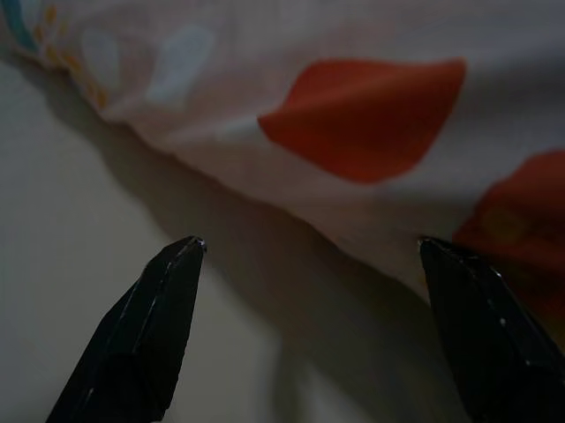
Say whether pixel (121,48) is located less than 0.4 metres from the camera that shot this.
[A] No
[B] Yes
B
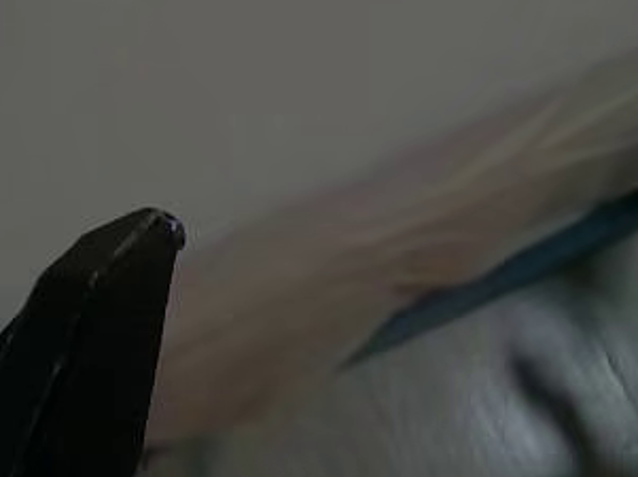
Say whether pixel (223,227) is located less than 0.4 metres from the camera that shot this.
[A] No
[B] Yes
B
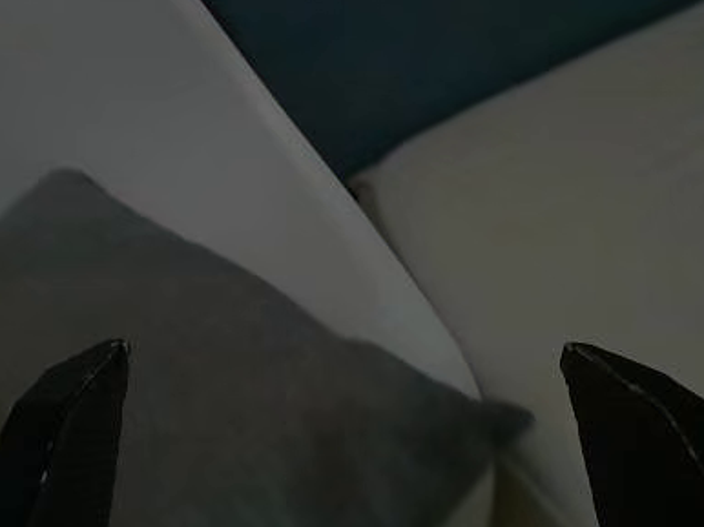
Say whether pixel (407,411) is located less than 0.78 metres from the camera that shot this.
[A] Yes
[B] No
A
